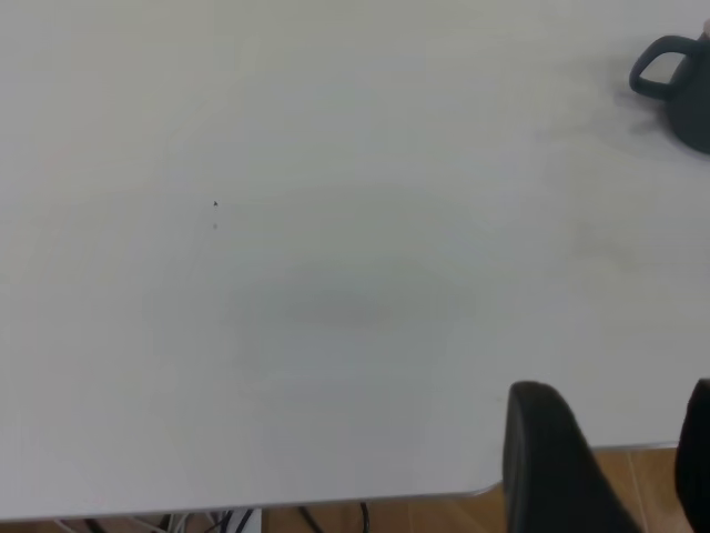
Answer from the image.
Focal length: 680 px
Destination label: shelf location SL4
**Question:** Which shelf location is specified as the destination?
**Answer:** The specified destination is shelf location SL4.

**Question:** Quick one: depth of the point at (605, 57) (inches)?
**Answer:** 24.1 in.

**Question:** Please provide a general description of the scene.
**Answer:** The view looks down on a mostly bare, pale tabletop with a dark mug partly visible at the upper right edge. Two black gripper fingers extend into view at the lower right. Beyond the lower edge of the table, a wood-coloured floor and several cables can be seen.

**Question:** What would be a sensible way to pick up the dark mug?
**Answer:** Grasp it by the handle.

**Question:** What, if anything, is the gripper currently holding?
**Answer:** Nothing visible.

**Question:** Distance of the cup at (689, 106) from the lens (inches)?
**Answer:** 21.5 in.

